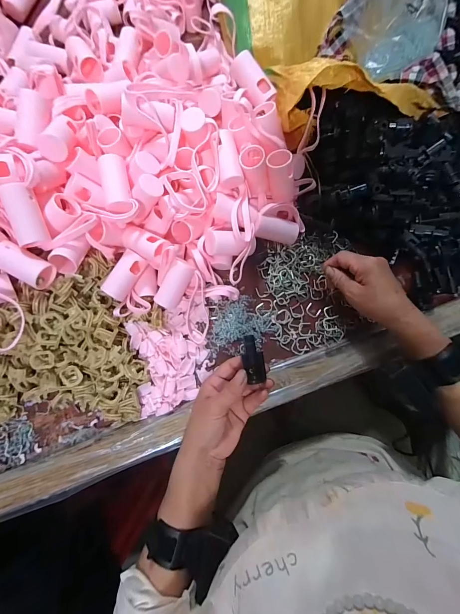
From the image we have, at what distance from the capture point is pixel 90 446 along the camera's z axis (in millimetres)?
362

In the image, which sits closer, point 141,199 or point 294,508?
point 294,508

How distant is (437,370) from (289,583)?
9.84 inches

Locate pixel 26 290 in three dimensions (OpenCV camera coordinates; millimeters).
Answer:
(-234, -19, 336)

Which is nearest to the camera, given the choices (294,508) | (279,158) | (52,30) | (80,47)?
(294,508)

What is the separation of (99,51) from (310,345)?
52.3cm

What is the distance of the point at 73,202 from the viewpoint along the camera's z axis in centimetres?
34.3

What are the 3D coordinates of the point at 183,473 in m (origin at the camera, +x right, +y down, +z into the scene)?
(-0.050, 0.179, 0.313)

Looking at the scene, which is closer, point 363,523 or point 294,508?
point 363,523

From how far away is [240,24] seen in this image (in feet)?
1.249

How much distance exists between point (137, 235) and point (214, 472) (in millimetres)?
288

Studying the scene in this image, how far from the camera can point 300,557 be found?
23.2 centimetres

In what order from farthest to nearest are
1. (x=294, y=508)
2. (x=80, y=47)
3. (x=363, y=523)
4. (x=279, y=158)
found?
(x=80, y=47), (x=279, y=158), (x=294, y=508), (x=363, y=523)

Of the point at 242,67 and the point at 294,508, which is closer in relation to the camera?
the point at 294,508

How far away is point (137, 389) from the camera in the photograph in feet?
1.255

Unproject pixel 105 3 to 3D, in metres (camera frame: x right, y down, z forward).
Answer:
(-0.192, -0.468, 0.452)

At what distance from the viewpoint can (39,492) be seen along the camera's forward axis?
34.9 centimetres

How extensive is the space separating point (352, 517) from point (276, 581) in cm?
7.7

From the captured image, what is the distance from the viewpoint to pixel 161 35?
42.2 cm

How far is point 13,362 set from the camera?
1.190 feet

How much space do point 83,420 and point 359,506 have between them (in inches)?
12.97

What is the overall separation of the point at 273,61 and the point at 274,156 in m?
0.137

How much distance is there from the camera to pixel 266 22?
1.219 feet
